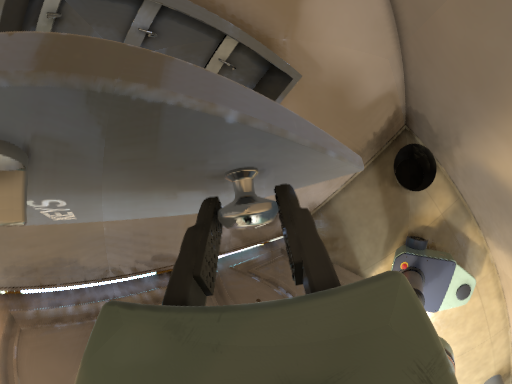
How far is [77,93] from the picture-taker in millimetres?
23

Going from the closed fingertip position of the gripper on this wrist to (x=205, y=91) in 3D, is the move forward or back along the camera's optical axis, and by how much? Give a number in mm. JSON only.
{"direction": "back", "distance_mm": 91}

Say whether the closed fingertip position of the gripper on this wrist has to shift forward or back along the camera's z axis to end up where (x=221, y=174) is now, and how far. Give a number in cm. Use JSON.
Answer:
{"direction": "back", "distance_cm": 2.5}

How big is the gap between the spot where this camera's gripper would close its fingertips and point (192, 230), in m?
0.06

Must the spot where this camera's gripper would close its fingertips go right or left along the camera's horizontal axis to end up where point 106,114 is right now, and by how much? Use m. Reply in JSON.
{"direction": "left", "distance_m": 0.029}

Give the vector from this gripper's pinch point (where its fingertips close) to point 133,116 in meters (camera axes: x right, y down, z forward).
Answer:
(-0.024, -0.017, -0.097)

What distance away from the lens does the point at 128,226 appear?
428 millimetres

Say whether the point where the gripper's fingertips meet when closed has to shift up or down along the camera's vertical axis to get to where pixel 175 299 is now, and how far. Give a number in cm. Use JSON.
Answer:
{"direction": "down", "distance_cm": 3.8}

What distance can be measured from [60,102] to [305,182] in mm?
202

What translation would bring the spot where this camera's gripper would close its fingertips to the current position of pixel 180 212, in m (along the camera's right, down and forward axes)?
(-0.112, 0.033, 0.153)

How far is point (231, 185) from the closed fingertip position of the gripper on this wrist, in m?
0.02

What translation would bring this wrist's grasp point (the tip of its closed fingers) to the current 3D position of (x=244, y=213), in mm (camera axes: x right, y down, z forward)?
(0, 11, -42)

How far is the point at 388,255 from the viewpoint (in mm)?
1057

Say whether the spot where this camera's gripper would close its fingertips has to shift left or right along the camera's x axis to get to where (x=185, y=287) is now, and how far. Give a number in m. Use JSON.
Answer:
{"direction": "left", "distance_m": 0.020}

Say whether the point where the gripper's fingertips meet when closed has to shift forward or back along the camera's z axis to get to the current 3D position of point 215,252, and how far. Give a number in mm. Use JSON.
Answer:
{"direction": "back", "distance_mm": 43}

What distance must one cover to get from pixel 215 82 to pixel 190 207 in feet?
0.71

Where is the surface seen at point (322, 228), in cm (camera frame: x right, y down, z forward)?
(50.0, 27.5, 140.0)

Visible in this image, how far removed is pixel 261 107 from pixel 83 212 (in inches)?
7.44

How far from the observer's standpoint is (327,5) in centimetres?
20.0

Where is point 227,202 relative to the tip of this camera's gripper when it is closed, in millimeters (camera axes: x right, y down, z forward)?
(-33, 15, 126)
